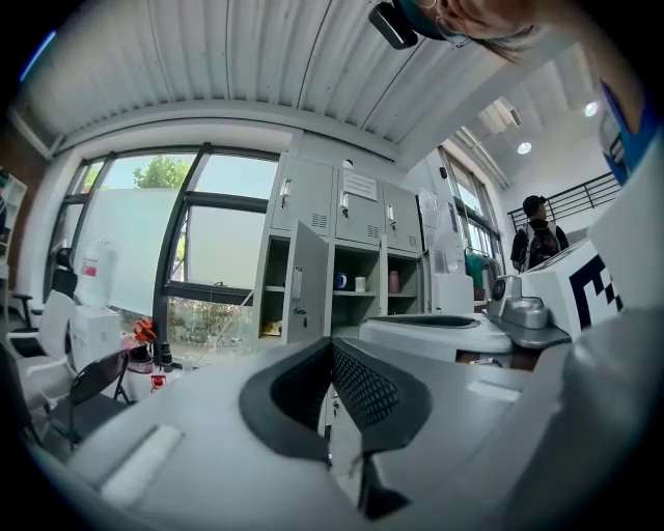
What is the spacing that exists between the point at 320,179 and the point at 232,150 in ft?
4.837

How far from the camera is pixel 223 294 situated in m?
1.127

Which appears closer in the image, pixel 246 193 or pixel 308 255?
pixel 308 255

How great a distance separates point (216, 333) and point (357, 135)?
8.178 feet

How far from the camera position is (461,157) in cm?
333.0

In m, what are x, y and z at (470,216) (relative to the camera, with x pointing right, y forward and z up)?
(3.168, 2.826, 1.078)

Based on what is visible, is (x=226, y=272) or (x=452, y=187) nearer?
(x=226, y=272)

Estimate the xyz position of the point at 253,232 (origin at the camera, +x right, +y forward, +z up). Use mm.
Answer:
(-750, 1388, 289)

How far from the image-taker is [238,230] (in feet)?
4.408

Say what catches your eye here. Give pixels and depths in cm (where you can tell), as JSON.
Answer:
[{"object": "person", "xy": [536, 235]}, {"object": "grey lockers", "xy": [353, 224], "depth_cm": 77.3}]

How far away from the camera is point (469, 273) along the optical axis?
1.829m

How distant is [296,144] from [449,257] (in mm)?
1691

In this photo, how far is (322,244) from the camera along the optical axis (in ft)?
2.130

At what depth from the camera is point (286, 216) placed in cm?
66.8

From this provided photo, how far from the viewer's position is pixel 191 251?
117.9 cm

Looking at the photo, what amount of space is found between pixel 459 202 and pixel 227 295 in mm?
4108

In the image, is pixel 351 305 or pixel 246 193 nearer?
pixel 351 305

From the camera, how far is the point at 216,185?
1315mm
